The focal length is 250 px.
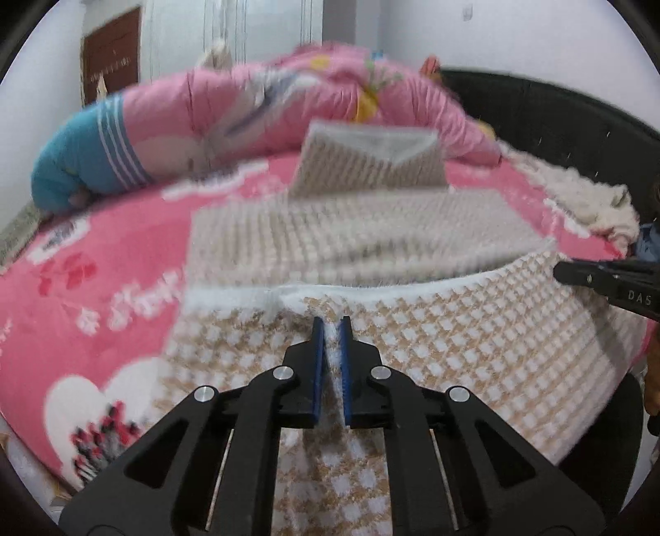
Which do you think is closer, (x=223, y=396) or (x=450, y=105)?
(x=223, y=396)

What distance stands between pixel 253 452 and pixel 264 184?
17.71 inches

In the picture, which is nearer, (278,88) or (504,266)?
(504,266)

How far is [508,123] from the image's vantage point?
787 millimetres

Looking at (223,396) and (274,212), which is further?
(274,212)

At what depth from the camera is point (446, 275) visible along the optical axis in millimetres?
186

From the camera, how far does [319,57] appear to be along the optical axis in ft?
1.766

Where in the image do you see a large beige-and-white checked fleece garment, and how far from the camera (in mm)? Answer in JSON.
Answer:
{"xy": [433, 338], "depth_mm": 127}

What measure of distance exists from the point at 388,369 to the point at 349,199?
217 millimetres

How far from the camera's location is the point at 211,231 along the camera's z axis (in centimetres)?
24.0

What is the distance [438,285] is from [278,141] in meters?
0.561

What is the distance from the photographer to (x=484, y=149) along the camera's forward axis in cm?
60.1

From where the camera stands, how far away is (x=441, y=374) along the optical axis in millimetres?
110

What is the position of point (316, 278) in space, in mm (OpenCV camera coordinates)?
(-11, 10, 176)

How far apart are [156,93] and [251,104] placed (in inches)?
9.48

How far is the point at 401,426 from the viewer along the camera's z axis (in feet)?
0.174

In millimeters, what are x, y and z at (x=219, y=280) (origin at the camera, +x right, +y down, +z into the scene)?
(-86, 13, 180)

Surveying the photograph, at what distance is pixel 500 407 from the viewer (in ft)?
0.295
